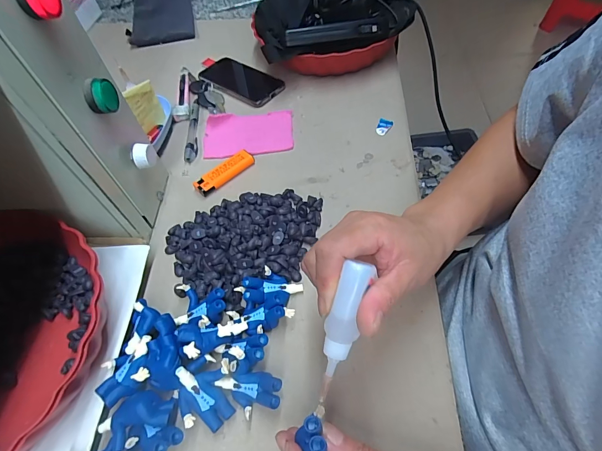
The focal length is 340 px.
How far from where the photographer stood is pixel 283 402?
0.281 metres

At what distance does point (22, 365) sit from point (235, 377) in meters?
0.186

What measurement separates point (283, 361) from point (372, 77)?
1.497 feet

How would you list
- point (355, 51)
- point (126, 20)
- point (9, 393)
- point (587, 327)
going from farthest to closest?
1. point (126, 20)
2. point (355, 51)
3. point (9, 393)
4. point (587, 327)

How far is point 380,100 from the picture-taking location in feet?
1.673

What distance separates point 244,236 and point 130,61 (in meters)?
0.547

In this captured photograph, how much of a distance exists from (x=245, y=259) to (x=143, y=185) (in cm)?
15.2

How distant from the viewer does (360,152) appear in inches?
17.74

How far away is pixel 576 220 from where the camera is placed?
0.680ft

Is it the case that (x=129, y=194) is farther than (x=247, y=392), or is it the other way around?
(x=129, y=194)

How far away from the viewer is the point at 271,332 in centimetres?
31.8

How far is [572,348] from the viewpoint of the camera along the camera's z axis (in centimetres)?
19.7

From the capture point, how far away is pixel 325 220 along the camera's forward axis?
39.1cm

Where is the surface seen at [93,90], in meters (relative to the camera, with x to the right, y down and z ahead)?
(-0.175, -0.114, 0.305)

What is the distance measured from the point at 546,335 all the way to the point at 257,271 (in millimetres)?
247

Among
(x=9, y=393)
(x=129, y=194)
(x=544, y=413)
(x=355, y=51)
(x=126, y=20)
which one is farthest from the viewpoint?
(x=126, y=20)

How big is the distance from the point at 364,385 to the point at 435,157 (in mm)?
1219

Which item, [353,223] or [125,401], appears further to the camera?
[125,401]

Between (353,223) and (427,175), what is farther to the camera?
(427,175)

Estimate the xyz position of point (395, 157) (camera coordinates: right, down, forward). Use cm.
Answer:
(12.3, -8.7, 44.1)

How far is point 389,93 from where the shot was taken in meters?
0.518

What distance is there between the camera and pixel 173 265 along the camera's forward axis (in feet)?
1.211

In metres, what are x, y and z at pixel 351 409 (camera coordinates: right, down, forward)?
(0.042, 0.154, 0.277)
